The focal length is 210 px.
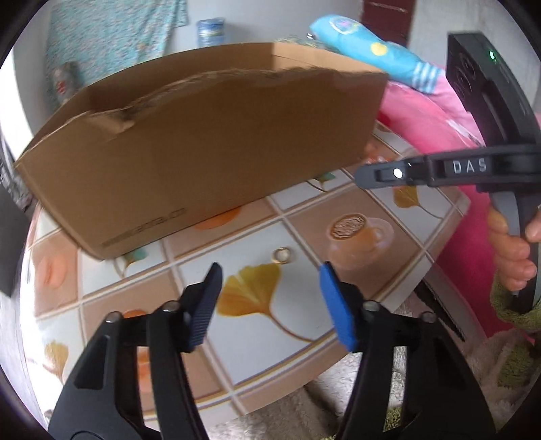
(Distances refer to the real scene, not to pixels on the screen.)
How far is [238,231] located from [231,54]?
0.27 meters

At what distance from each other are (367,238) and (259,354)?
12.4cm

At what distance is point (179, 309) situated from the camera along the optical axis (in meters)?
0.07

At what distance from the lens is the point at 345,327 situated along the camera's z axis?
0.230 feet

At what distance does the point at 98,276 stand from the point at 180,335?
0.13 meters

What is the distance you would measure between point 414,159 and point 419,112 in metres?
0.33

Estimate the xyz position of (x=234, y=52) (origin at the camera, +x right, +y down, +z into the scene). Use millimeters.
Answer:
(-57, -250, 244)

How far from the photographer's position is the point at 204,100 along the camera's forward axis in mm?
93

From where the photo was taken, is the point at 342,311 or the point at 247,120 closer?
the point at 342,311

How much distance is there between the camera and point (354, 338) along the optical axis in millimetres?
61

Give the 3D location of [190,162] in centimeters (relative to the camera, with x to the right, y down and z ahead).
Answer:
(-5.0, -3.2, 11.9)

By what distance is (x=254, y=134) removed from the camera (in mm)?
129

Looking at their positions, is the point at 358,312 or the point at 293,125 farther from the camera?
the point at 293,125

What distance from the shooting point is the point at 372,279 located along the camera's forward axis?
13.8 cm

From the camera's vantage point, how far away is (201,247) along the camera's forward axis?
0.494ft

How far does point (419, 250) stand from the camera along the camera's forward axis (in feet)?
0.51

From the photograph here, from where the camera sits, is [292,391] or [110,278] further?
[110,278]
